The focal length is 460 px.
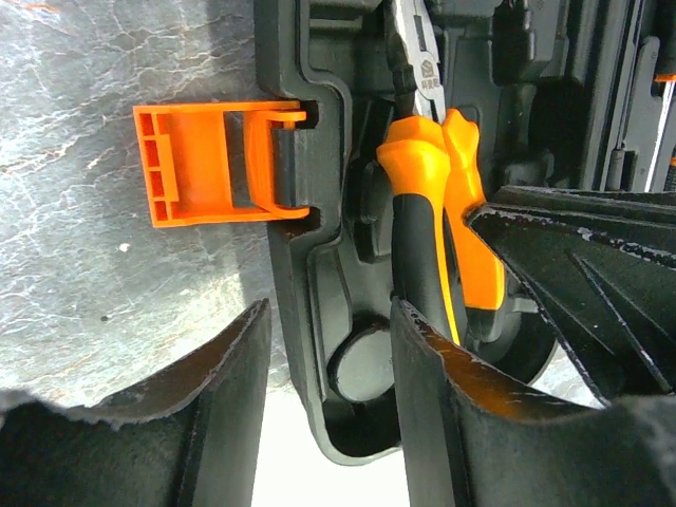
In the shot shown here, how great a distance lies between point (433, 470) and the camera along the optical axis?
82 millimetres

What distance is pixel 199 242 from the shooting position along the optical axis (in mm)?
157

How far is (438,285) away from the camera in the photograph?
0.482 ft

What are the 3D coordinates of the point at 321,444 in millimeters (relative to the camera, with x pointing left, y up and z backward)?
(6, -72, -173)

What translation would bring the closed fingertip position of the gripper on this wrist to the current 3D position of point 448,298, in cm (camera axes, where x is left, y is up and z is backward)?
(-3.8, 0.4, -0.1)

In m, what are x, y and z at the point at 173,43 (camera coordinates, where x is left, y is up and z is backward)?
(0.049, 0.062, -0.135)

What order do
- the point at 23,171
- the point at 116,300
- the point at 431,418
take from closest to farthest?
the point at 431,418 → the point at 23,171 → the point at 116,300

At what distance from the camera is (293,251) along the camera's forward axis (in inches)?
5.55

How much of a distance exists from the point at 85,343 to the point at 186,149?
72mm

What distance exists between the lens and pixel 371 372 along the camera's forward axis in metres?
0.191

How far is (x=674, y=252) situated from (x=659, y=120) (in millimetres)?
153

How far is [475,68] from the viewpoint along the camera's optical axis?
18.2cm

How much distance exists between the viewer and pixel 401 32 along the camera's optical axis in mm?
135

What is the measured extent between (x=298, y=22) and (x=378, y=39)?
1.43 inches

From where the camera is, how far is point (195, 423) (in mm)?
65

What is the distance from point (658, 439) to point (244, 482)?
0.089 m

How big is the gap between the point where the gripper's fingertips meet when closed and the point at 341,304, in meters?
0.011

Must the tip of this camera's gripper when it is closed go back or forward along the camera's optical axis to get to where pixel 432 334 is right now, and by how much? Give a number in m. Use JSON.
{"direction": "back", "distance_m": 0.037}

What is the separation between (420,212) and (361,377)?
0.079 meters

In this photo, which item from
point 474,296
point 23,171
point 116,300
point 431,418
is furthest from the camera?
point 474,296

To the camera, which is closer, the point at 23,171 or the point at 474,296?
the point at 23,171

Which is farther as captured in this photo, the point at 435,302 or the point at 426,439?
the point at 435,302

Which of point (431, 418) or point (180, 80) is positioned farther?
point (180, 80)

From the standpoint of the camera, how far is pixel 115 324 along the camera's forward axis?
15.2 cm

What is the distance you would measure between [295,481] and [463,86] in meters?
0.192

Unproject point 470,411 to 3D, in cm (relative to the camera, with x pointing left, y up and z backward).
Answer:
(-1.9, -2.2, -6.4)

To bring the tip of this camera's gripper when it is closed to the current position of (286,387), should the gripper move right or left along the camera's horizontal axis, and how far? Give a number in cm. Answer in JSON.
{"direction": "left", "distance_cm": 2.0}
